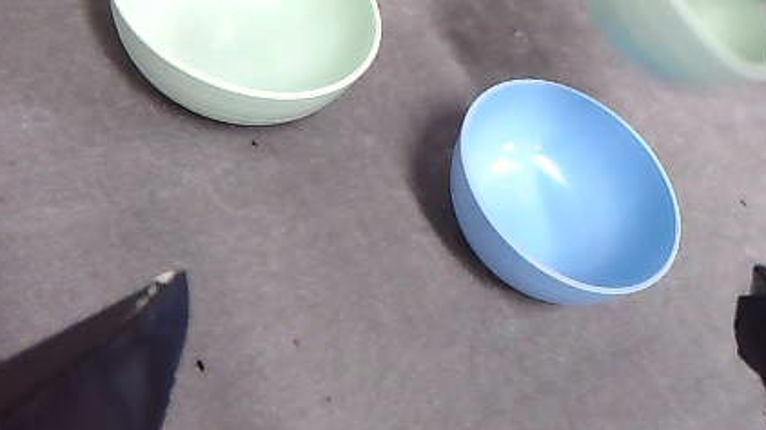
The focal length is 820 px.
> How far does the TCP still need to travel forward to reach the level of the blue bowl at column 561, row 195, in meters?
0.342 m
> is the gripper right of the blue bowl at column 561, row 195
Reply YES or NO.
NO
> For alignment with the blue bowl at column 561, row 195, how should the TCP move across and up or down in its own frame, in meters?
0.057 m right, 0.140 m down
